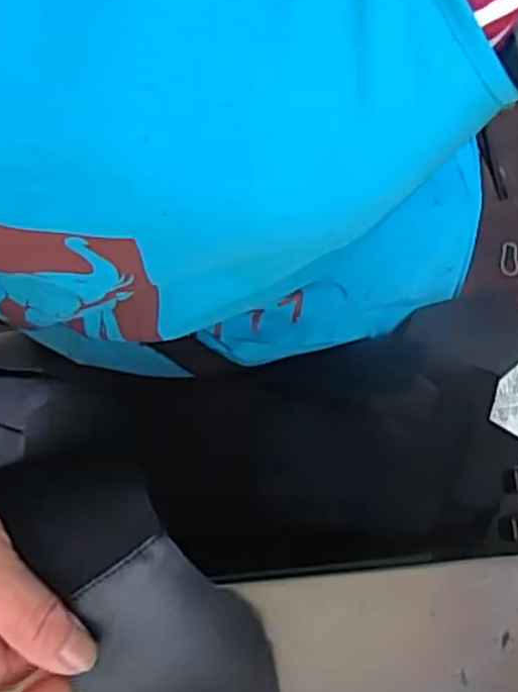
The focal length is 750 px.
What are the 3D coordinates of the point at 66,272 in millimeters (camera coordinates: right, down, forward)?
(-65, -25, 257)

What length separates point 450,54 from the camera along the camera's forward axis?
0.567ft

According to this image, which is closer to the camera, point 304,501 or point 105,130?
point 105,130

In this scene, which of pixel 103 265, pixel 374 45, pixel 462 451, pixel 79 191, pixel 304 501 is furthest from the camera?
pixel 462 451

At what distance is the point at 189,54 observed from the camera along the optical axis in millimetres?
172

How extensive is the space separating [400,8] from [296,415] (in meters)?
0.30

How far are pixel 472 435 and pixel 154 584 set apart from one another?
0.25m

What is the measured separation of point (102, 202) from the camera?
8.30 inches

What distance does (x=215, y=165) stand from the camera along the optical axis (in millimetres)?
197

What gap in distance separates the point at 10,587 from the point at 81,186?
0.498 feet

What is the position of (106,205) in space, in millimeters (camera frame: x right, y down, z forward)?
(-42, -39, 212)

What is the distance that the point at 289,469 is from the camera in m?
0.43

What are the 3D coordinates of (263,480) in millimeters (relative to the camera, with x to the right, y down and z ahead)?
(2, 75, 419)

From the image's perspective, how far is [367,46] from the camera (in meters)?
0.17

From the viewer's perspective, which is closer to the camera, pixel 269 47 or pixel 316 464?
pixel 269 47

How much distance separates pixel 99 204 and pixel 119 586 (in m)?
0.16

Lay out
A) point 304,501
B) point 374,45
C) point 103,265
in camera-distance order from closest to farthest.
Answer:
point 374,45 → point 103,265 → point 304,501

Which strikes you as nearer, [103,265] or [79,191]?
[79,191]

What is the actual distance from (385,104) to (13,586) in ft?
0.68

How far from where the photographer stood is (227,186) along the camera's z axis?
0.20m

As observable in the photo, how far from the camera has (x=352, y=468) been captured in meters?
0.44

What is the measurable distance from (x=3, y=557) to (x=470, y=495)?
28.8cm

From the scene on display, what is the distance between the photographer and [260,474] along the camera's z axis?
1.376 ft
